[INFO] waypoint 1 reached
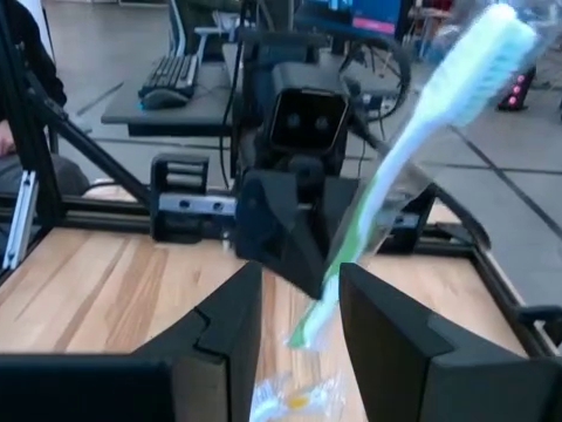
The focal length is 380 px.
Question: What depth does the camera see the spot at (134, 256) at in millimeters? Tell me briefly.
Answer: That's 586 mm.

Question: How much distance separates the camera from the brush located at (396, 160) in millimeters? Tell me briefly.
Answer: Approximately 114 mm.

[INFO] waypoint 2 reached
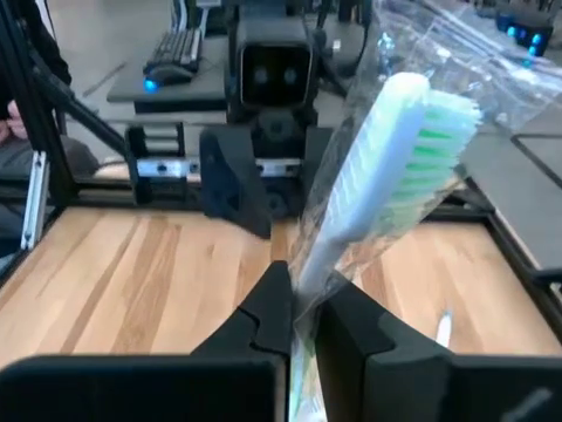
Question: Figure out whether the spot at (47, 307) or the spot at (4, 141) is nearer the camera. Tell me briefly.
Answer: The spot at (47, 307), by the look of it.

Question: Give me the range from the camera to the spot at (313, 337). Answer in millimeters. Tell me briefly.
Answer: It's about 90 mm away.

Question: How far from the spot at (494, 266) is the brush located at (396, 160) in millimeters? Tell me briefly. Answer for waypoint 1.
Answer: Best guess: 594 mm.

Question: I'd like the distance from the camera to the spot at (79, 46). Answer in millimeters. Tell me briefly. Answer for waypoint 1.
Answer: Looks like 4336 mm.

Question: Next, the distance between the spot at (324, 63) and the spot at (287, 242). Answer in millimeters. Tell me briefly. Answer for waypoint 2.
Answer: Looks like 384 mm.

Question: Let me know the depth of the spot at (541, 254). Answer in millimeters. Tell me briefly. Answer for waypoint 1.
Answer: I'd estimate 2177 mm.

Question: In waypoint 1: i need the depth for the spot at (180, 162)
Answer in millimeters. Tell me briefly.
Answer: About 225 mm.

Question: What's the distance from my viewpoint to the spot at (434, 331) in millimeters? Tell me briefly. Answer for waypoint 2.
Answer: 470 mm, roughly.

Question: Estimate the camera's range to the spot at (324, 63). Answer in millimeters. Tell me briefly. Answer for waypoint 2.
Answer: It's about 232 mm away.

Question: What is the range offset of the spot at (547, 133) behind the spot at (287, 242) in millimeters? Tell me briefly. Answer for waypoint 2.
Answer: That's about 2462 mm.

